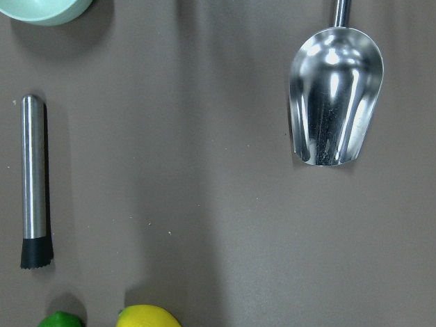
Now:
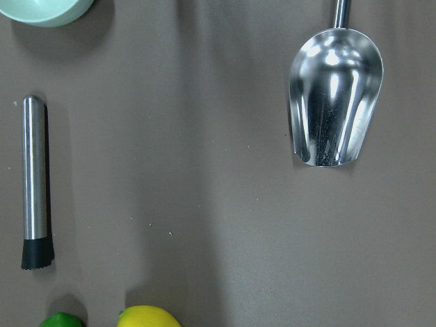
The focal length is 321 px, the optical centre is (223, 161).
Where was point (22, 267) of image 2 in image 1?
[21, 266]
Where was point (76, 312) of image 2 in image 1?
[75, 312]
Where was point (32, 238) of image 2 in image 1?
[31, 237]
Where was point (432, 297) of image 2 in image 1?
[432, 297]
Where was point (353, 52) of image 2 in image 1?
[353, 51]
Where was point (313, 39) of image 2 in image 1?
[313, 38]
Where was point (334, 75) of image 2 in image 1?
[334, 74]
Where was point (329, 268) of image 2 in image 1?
[329, 267]
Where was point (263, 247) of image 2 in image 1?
[262, 246]
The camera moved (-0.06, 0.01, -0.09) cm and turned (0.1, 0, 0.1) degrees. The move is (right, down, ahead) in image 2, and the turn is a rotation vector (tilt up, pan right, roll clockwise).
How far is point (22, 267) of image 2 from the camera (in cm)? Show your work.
Same point in image 1: (21, 266)
Lens distortion: small
Corrected for the turn = (21, 266) rotated by (-0.1, 0, -0.1) degrees = (21, 267)
Shift in x = 21 - 22 = -1 px, too small to triangulate
Depth ≈ 37.6 cm
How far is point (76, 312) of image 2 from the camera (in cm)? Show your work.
Same point in image 1: (75, 312)
Lens distortion: small
Corrected for the turn = (75, 312) rotated by (-0.1, 0, -0.1) degrees = (75, 313)
Shift in x = 75 - 76 = -1 px, too small to triangulate
Depth ≈ 39.8 cm
